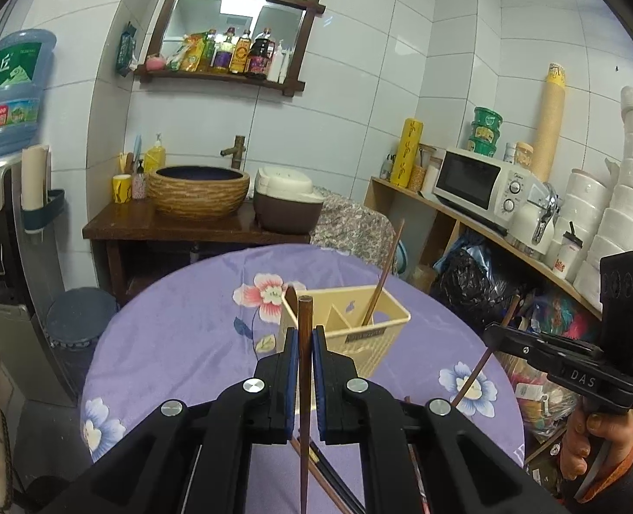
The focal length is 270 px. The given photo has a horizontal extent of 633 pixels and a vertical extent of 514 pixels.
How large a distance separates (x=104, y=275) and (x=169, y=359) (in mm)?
740

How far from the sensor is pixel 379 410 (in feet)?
0.213

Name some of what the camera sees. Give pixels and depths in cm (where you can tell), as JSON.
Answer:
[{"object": "beige utensil holder", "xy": [350, 334], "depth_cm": 25.3}, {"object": "rice cooker", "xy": [288, 204], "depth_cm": 80.2}, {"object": "upright brown chopstick", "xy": [304, 431]}, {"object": "woven basin", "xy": [199, 191], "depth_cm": 73.8}, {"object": "microwave shelf", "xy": [449, 210], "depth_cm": 95.0}]

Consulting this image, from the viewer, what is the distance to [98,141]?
0.611 meters

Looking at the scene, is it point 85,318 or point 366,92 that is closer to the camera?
point 85,318

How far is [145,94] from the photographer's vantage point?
0.816 metres

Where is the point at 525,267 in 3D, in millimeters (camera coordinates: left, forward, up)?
(-725, 708, -29)

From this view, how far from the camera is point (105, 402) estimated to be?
21.7cm

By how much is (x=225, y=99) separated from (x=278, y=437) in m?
1.246

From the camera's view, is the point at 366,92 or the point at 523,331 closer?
the point at 523,331

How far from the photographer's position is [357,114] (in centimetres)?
122.6

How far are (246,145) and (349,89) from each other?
59.3 cm

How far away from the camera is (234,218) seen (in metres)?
0.890

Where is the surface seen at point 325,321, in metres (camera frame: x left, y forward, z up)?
(-0.012, 0.325, -0.080)

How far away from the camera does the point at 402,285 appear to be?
0.695m

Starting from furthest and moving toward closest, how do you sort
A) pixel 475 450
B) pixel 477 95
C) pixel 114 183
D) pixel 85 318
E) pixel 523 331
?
pixel 477 95 → pixel 114 183 → pixel 85 318 → pixel 523 331 → pixel 475 450

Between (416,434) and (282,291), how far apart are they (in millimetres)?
505

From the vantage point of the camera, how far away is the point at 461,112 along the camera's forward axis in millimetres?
1027
